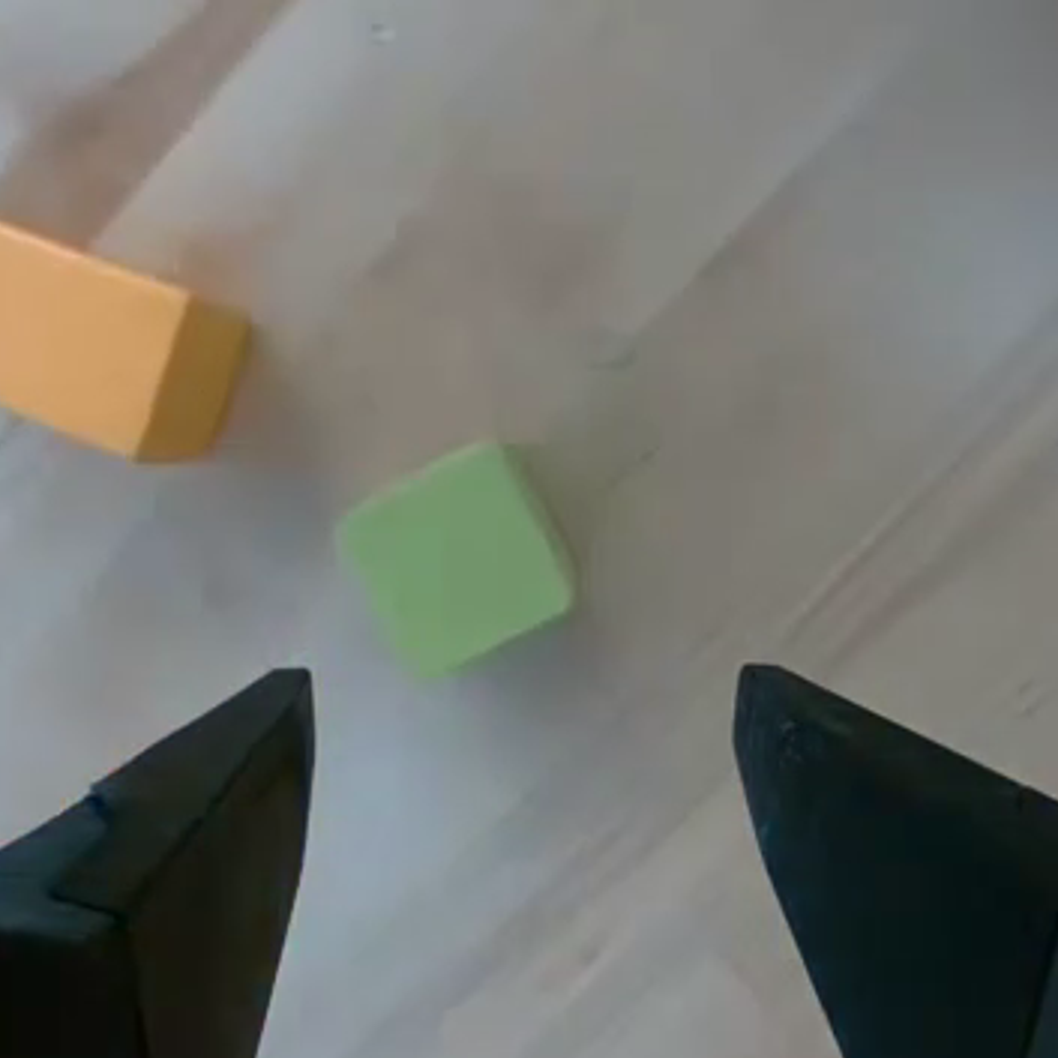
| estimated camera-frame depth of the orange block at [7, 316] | 16 centimeters |
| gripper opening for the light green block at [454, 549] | 3 centimeters |
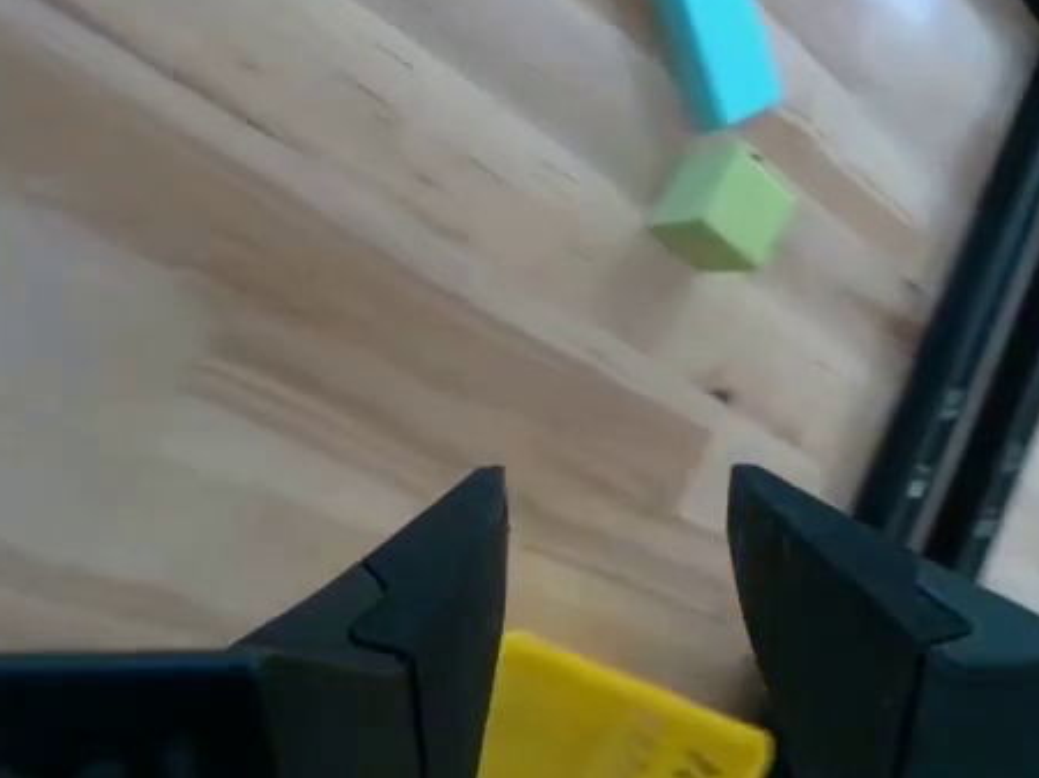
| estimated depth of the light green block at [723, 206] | 24 centimeters |
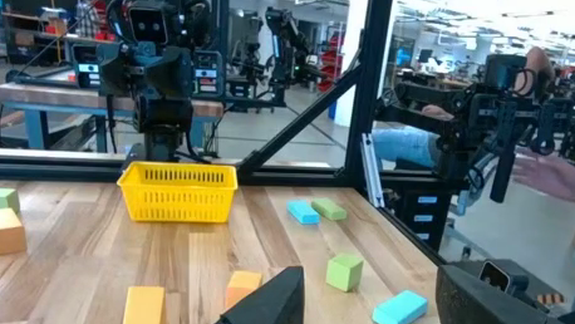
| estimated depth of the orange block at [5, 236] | 43 centimeters |
